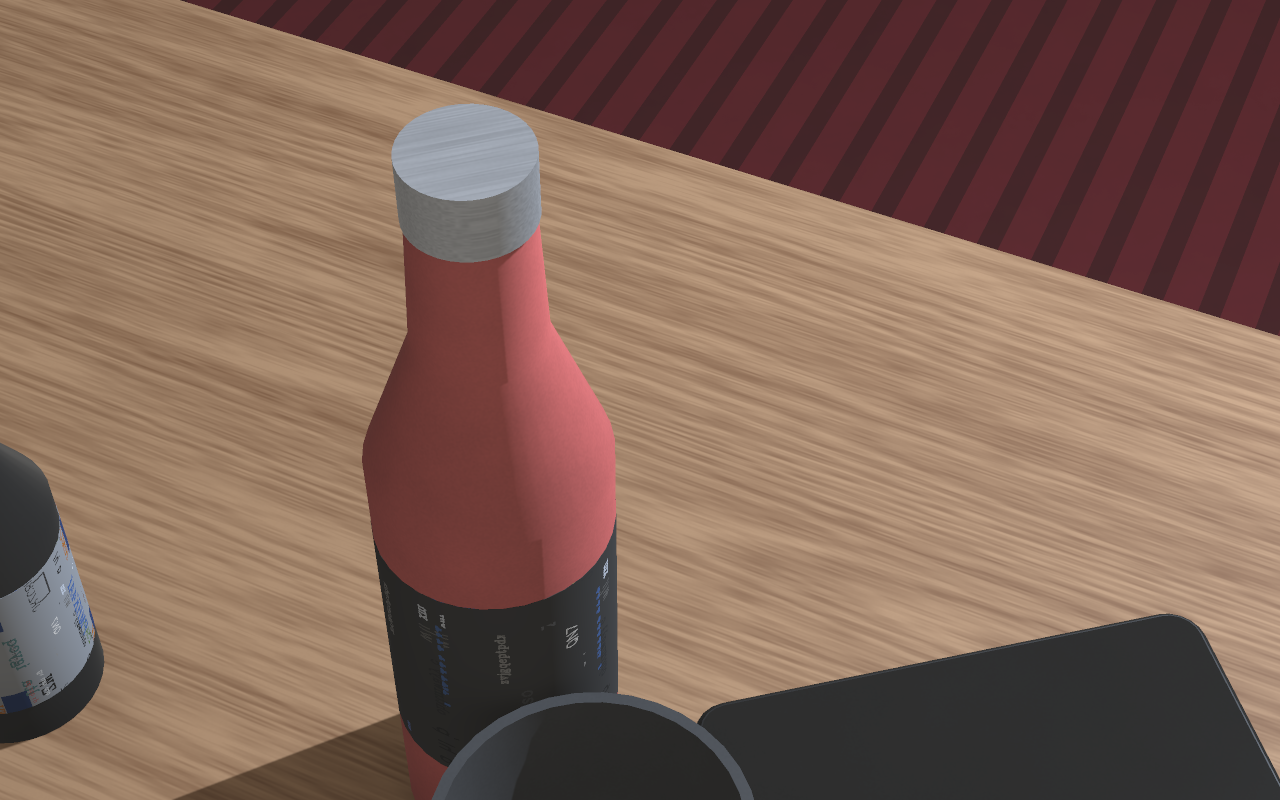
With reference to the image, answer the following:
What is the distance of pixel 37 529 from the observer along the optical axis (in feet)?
1.815

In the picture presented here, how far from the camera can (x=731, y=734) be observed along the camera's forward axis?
0.591 metres

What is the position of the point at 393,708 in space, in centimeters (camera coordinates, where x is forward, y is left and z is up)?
(60.6, 7.2, -9.0)

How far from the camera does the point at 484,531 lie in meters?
0.469

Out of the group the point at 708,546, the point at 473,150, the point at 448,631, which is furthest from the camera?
the point at 708,546

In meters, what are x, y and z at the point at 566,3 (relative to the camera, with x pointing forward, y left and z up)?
(2.261, 0.080, 0.432)

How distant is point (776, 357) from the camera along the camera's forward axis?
701 millimetres

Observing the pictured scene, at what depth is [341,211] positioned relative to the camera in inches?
29.51

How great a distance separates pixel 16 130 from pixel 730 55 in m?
1.483

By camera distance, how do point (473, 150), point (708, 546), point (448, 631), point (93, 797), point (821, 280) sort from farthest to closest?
1. point (821, 280)
2. point (708, 546)
3. point (93, 797)
4. point (448, 631)
5. point (473, 150)

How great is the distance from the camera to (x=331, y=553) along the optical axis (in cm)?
64.5

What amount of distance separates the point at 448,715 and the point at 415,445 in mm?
94

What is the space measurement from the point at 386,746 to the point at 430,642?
0.103 m

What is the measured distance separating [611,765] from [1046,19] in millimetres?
1840

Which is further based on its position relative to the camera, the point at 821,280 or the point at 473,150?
the point at 821,280

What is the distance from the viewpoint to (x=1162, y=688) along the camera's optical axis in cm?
60.2

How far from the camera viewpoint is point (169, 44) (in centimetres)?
81.4

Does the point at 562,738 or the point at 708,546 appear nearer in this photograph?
the point at 562,738

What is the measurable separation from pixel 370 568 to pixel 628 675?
89mm

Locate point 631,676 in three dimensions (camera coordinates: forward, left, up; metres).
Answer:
(0.614, 0.003, -0.082)

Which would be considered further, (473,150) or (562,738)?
(562,738)

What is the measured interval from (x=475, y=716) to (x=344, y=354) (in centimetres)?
21.1

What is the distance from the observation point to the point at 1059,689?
60.1cm
